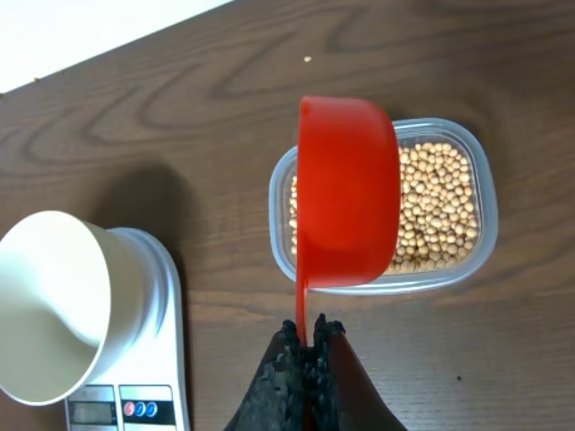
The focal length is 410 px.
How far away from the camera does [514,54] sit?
1.086 ft

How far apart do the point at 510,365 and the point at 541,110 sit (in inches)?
7.88

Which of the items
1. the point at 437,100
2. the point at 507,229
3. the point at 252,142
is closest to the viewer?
the point at 507,229

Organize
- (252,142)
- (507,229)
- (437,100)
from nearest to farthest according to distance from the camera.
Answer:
(507,229) < (437,100) < (252,142)

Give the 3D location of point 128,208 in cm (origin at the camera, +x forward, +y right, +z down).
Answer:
(47.2, -18.3, -0.8)

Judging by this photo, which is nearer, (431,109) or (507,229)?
(507,229)

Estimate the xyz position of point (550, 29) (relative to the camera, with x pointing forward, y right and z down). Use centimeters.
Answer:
(32.3, 21.5, -15.2)

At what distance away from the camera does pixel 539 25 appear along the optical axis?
1.072ft

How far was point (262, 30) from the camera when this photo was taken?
0.434 m

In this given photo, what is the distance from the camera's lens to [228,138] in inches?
16.95

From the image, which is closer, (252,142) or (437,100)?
(437,100)

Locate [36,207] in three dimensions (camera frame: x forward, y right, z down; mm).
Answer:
(535, -327, -11)

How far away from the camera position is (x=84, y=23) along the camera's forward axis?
0.473 metres

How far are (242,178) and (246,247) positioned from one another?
0.232ft

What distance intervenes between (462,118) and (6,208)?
0.579 meters

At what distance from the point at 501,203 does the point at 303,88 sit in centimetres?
21.2

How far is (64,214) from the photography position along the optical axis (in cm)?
36.4

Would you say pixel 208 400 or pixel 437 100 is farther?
pixel 208 400

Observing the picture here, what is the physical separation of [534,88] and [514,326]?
0.190 meters

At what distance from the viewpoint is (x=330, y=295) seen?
0.364 meters

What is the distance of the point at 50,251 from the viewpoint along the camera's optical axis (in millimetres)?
417

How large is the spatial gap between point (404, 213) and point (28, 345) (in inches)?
15.03

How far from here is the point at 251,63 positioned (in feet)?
1.423
